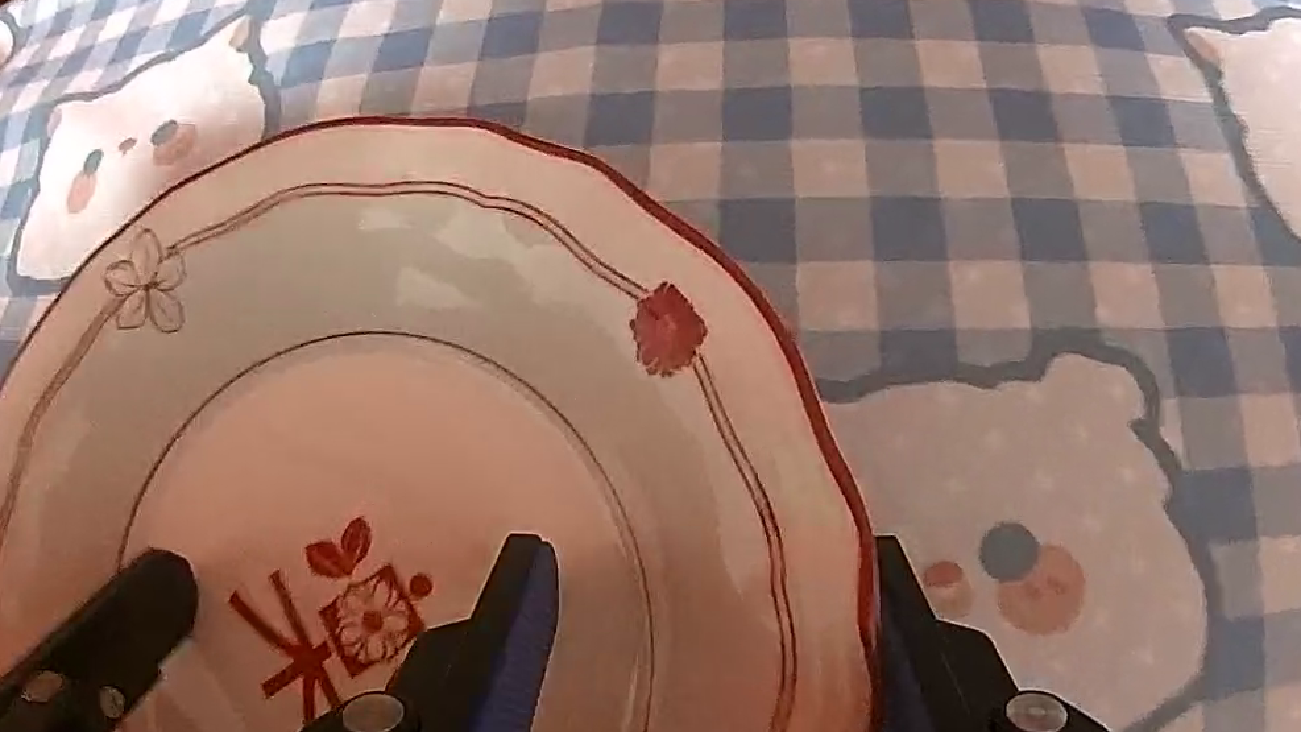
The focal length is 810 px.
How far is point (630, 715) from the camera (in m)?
0.116
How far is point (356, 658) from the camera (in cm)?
12.6
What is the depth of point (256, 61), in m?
0.192
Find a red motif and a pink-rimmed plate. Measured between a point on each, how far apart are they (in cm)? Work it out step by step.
Red motif: at (668, 327), depth ≈ 12.0 cm
Pink-rimmed plate: at (382, 346), depth ≈ 14.3 cm
Offset in the image plane ≈ 5.4 cm
Depth offset = 14.3 − 12.0 = 2.3 cm
Total distance = √(offset in the image plane² + depth offset²) = √(5.4² + 2.3²) = 5.9 cm
